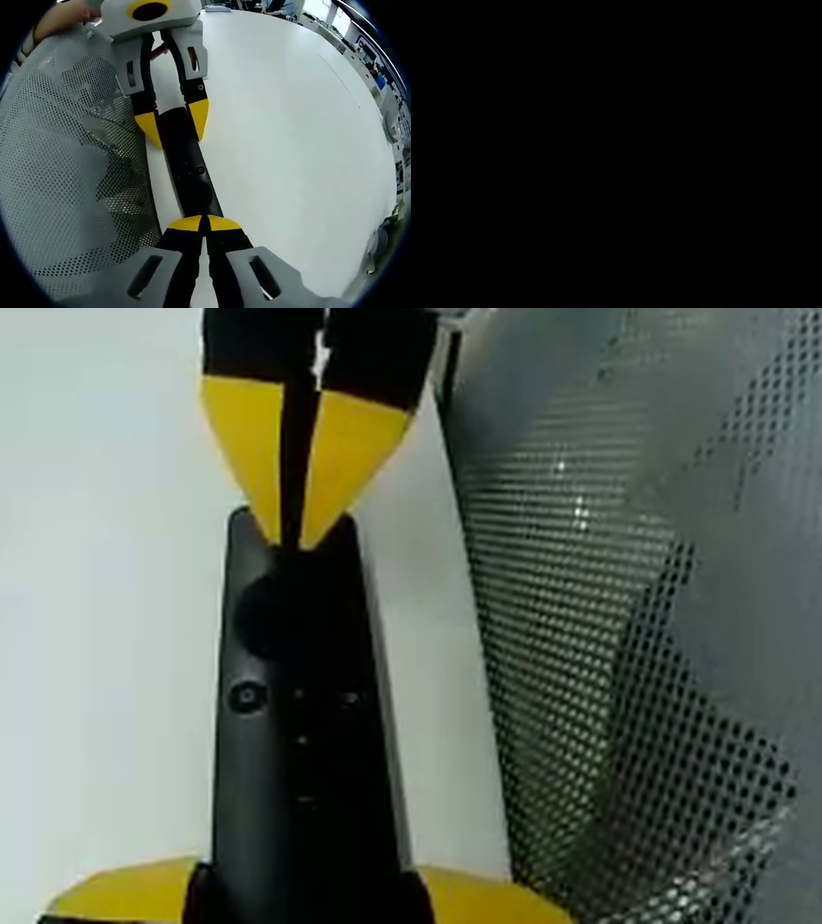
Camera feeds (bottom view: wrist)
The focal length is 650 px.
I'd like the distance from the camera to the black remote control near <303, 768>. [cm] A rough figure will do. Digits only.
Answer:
13
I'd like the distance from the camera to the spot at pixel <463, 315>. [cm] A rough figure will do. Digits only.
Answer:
12
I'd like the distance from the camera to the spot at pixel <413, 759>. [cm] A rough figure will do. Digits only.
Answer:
15
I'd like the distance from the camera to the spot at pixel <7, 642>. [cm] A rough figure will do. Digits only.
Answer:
15
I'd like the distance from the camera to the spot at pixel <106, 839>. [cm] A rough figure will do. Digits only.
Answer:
12
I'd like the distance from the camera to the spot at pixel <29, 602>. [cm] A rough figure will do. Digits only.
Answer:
16
